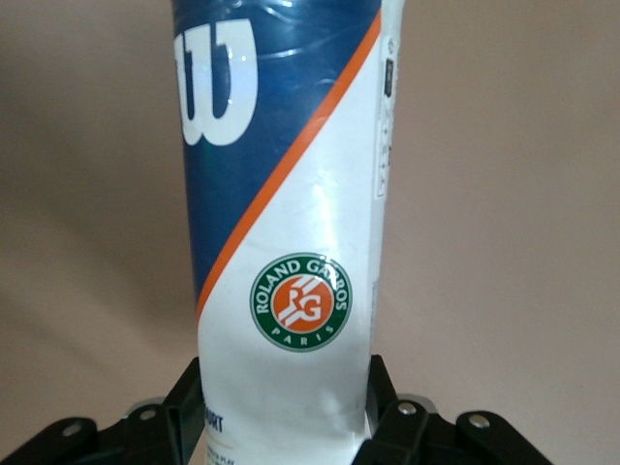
(1) 0.057 metres — is the can at [282, 222] closer than that to the camera? (yes/no)
Solution: No
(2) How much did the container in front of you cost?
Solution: I can't tell from the photo.
(3) How far from the camera would you say the surface at [346, 219] is?
Solution: 0.11 metres
(4) Which sits closer to the camera, the surface at [233, 336] or the surface at [181, 367], in this frame?
Solution: The surface at [233, 336]
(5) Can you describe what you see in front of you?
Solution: A white and dark blue cylindrical container with an orange diagonal stripe stands between two black gripper fingers. It carries a large white letter W and a round green and orange Roland Garros Paris logo. The background is a plain beige-brown surface.
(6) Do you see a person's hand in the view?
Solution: No, there isn't one.
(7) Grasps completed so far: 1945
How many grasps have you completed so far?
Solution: I have completed 1945 grasps so far.
